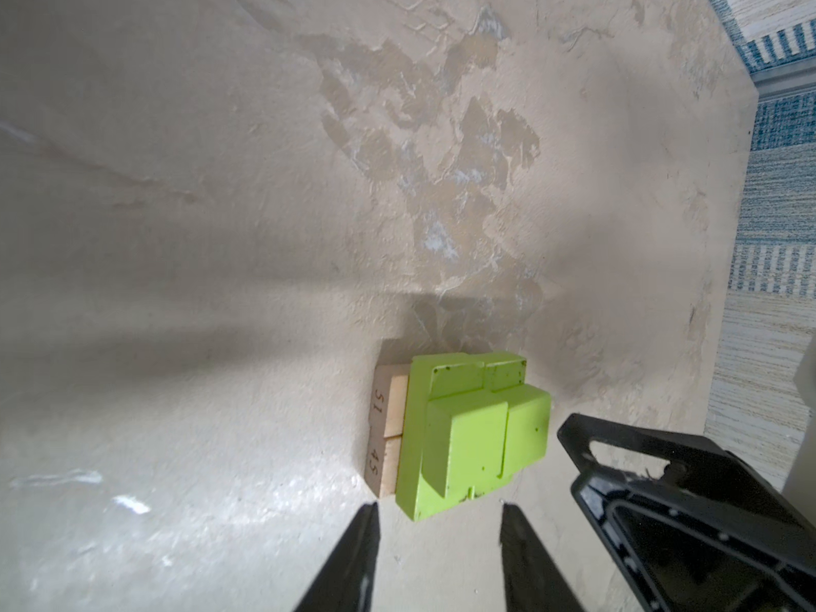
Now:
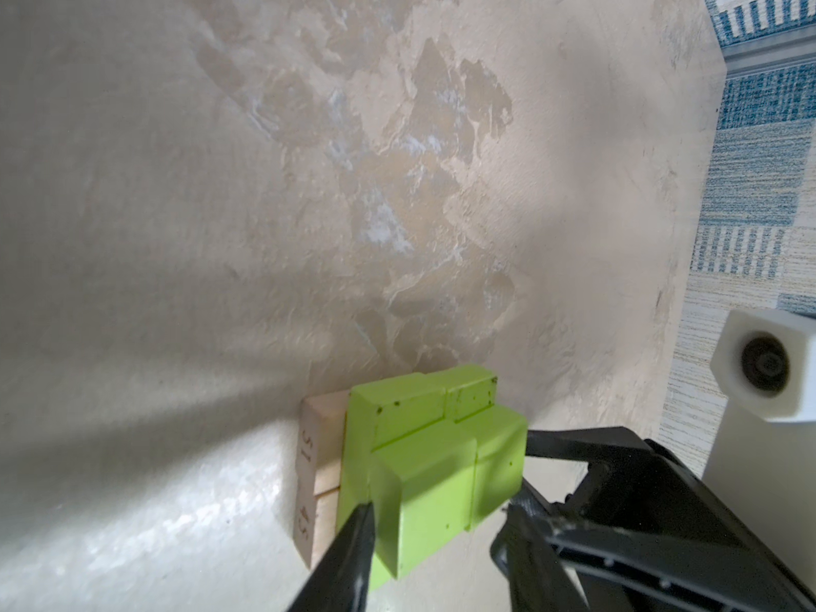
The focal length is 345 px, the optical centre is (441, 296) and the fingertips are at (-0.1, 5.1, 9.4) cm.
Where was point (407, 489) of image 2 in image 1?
[455, 426]
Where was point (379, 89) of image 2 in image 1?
[436, 137]
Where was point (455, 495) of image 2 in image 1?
[491, 444]
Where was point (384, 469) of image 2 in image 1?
[438, 413]
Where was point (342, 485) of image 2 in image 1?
[404, 433]
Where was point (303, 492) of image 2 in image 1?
[374, 438]
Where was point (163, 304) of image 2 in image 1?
[294, 287]
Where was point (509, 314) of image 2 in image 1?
[538, 316]
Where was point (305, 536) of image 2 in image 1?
[375, 473]
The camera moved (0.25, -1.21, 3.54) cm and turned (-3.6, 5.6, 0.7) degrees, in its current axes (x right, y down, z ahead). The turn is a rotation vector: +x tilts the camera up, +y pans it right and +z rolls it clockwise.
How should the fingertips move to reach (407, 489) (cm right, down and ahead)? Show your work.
Match in image 1: (455, 426)
Lens distortion: small
With the camera's turn undone = (455, 426) rotated by (3.6, -5.6, -0.7) degrees = (423, 402)
Shift in y = 402 - 489 = -87 px
Pixels from centre = 402 - 296 = 106 px
Depth = (focal length * move down - pixels from centre * move ahead) / shift = (345 * (-1.21) - 106 * 3.54) / (-87) = (-417.45 - 375.24) / (-87) = -792.69 / (-87) = 9.1 cm
Right of the camera: about -0.9 cm
Down from the camera: about 4.8 cm
From the fingertips = (right, down, depth) - fingertips = (-0.9, 4.8, 9.1) - (-0.1, 5.1, 9.4) = (-0.8, -0.3, -0.3) cm
If I closed now, would that point be between the fingertips? yes
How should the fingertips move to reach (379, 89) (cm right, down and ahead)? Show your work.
Match in image 1: (436, 137)
Lens distortion: small
With the camera's turn undone = (436, 137) rotated by (3.6, -5.6, -0.7) degrees = (399, 109)
Shift in x = 399 - 379 = 20 px
Pixels from centre = 399 - 441 = -42 px
Depth = (focal length * move right - pixels from centre * move ahead) / shift = (345 * 0.25 - (-42) * 3.54) / 20 = (86.25 - (-148.68)) / 20 = 234.93 / 20 = 11.7 cm
Right of the camera: about -2.1 cm
Down from the camera: about -6.5 cm
From the fingertips = (right, down, depth) - fingertips = (-2.1, -6.5, 11.7) - (-0.1, 5.1, 9.4) = (-2.0, -11.6, 2.3) cm
If I closed now, would that point be between the fingertips? no
